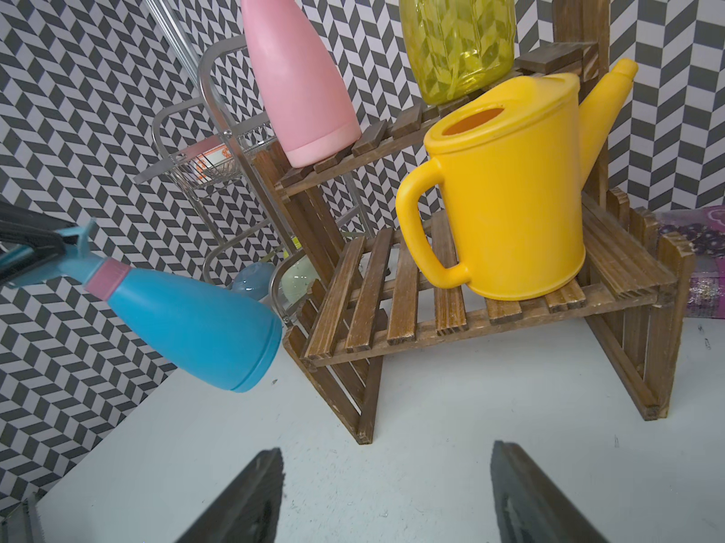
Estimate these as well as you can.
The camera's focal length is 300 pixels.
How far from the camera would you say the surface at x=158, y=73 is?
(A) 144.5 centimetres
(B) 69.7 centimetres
B

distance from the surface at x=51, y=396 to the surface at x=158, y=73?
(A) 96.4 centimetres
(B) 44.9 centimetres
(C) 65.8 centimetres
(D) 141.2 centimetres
C

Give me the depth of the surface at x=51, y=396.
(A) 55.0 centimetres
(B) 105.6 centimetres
A

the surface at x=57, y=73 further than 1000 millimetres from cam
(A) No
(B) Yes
A

